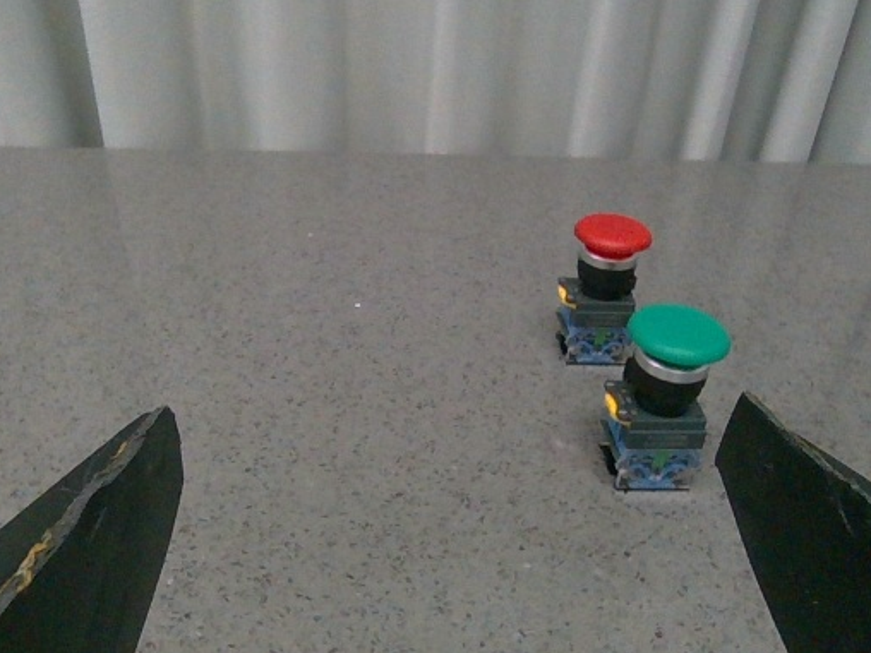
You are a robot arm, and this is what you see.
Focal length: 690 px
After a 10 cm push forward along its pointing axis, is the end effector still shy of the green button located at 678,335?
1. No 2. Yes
2
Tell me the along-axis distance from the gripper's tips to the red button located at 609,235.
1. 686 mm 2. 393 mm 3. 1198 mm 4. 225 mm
4
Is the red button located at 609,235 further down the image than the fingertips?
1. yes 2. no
2
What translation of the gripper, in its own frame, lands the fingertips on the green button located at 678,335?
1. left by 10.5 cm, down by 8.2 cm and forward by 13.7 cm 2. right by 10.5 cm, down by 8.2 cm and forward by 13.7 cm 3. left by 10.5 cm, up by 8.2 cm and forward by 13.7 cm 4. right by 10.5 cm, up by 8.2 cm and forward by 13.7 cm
2
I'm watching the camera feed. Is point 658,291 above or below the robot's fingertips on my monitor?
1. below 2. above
2
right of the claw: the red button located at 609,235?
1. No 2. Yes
2
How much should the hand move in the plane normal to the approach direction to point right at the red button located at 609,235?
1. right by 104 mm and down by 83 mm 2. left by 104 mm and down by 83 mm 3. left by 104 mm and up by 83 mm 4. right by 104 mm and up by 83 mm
1
